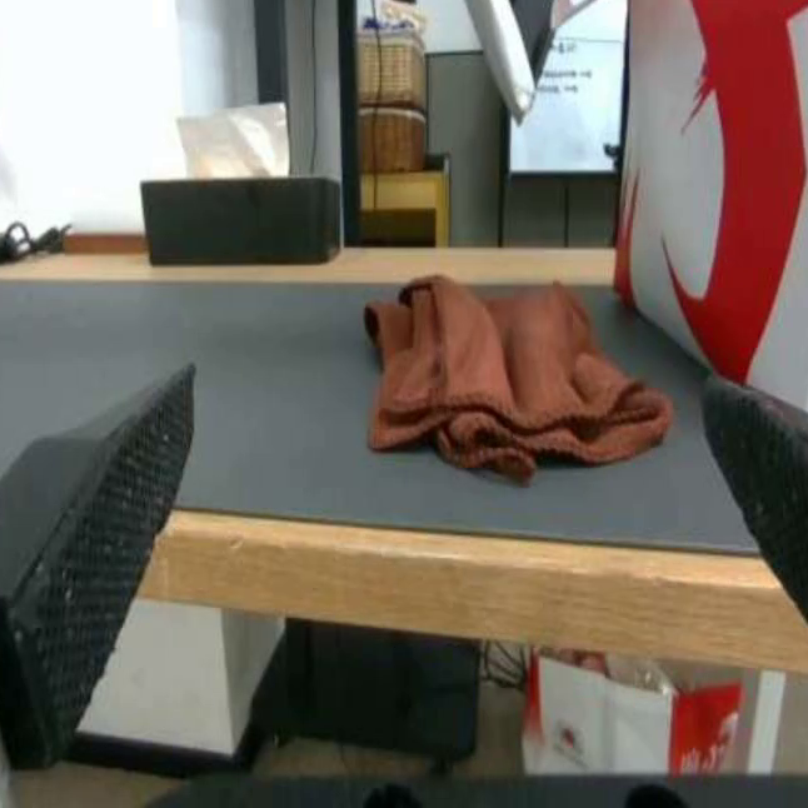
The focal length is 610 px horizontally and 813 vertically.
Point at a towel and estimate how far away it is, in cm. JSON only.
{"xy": [503, 380], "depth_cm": 27.2}
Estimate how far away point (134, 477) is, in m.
0.095
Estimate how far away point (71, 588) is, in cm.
7.8
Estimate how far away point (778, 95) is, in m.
0.258
